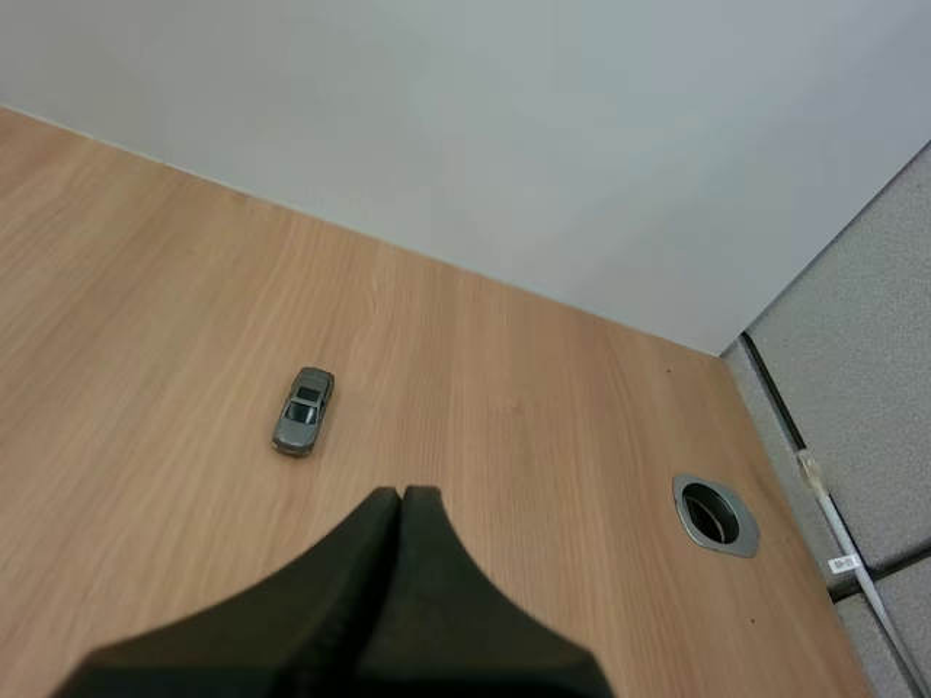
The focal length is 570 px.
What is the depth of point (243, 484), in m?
0.33
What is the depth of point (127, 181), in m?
0.47
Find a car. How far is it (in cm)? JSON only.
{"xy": [298, 425], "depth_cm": 35.6}
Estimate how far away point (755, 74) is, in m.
0.45
